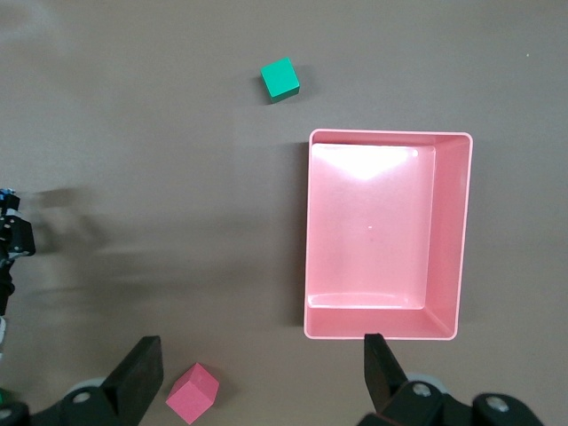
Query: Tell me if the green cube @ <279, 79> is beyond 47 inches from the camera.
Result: no
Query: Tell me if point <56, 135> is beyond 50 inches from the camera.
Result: no
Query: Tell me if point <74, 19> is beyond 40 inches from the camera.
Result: no
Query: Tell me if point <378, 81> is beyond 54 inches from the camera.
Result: no
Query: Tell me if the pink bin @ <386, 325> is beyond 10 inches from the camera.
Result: yes
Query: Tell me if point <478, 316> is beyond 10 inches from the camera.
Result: yes
